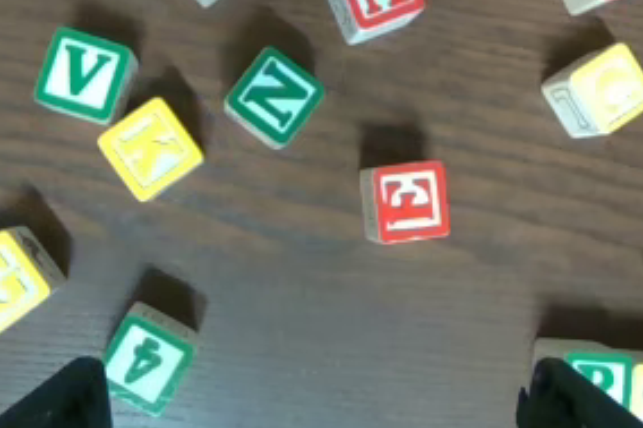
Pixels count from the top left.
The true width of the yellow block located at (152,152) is 3 cm.
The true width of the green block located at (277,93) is 3 cm.
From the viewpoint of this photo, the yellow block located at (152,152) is 28 cm away.
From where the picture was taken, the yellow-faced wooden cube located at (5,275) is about 27 cm away.
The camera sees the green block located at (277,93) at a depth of 29 cm.
